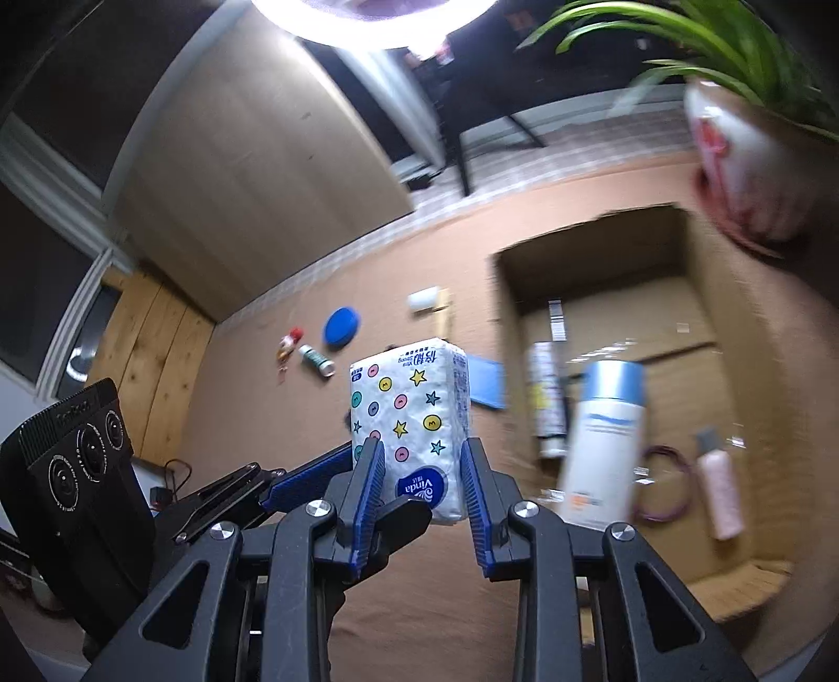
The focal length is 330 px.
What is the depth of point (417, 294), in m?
0.33
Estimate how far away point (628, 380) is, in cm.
17.2
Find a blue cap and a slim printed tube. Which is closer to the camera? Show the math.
Blue cap: at (342, 327), depth ≈ 36.8 cm
Slim printed tube: at (545, 399), depth ≈ 20.3 cm
Comparison: 20.3 < 36.8
Closer to the camera: slim printed tube
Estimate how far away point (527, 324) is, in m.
0.25
